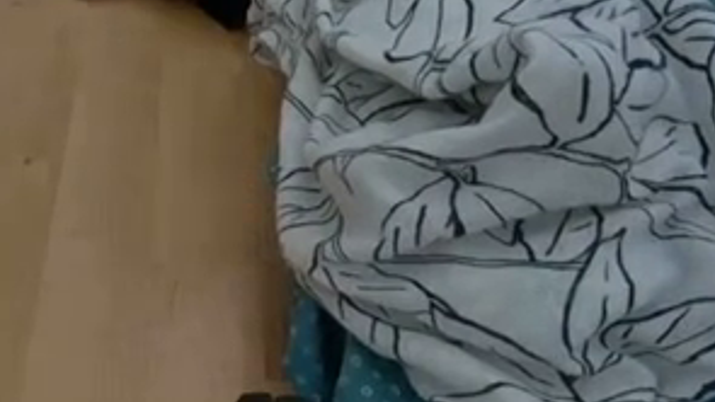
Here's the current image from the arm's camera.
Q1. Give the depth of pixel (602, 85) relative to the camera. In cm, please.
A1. The camera is 24 centimeters from pixel (602, 85).

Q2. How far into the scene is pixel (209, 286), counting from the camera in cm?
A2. Somewhere near 28 centimeters.

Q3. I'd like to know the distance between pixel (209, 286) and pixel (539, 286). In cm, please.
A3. Looks like 11 centimeters.

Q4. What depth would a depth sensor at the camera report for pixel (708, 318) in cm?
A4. Around 24 centimeters.

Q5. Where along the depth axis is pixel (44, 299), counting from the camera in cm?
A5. Depth: 26 centimeters.

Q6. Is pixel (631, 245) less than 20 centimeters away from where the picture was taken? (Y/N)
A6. N

